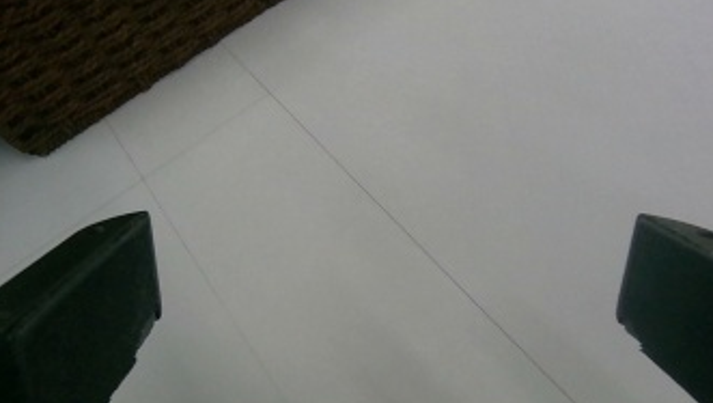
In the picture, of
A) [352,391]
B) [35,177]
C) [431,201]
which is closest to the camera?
[352,391]

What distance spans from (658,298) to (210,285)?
19.8 centimetres

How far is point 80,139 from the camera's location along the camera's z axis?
29.2 centimetres

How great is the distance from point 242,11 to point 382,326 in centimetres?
22.8

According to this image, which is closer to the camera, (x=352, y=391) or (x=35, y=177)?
(x=352, y=391)

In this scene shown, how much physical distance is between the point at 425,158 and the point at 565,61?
0.103 m

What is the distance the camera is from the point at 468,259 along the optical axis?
0.220 m

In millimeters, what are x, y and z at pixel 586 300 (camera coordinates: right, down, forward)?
(99, 43, 203)

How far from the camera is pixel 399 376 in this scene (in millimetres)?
199

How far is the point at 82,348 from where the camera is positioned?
0.065 metres

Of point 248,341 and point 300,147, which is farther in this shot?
point 300,147

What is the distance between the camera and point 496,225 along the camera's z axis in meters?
0.227

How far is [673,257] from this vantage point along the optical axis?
0.257 ft

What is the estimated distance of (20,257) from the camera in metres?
0.255

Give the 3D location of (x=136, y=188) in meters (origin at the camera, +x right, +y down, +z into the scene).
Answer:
(-0.128, -0.008, 0.268)

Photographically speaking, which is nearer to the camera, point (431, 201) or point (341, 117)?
point (431, 201)

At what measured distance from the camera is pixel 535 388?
0.189 metres

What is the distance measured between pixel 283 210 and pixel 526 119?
0.139 meters

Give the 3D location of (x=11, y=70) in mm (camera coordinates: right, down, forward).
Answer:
(-187, -71, 247)

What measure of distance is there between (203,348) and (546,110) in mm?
214

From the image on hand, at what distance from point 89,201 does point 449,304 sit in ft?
0.692

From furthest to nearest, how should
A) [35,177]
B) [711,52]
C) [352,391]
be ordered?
[35,177]
[711,52]
[352,391]

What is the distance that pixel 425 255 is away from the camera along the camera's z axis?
0.224 meters
